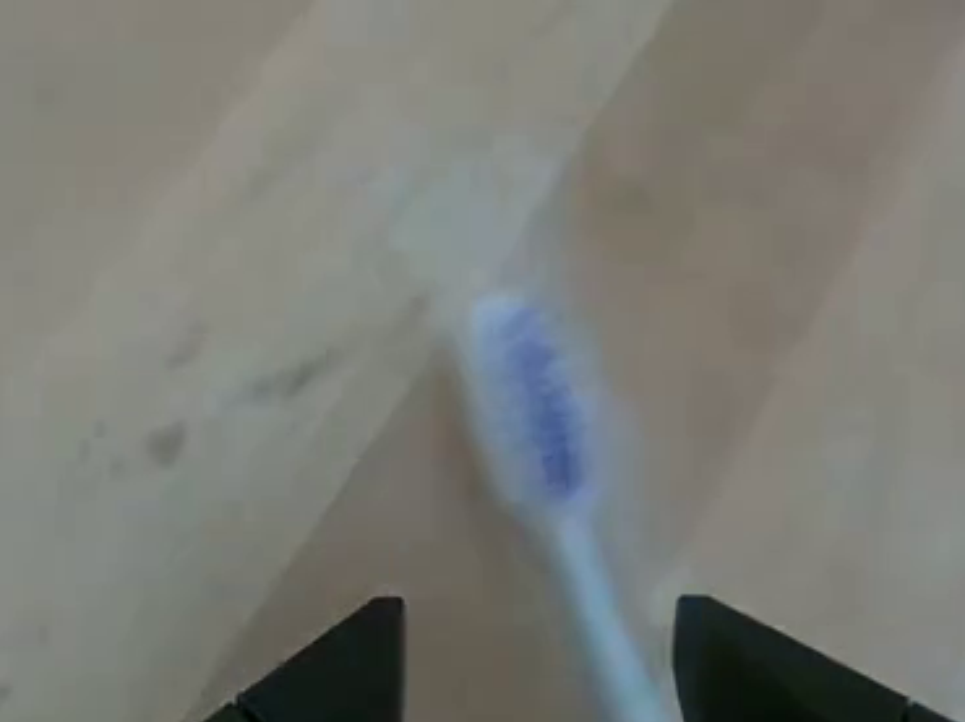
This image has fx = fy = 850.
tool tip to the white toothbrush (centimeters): 3
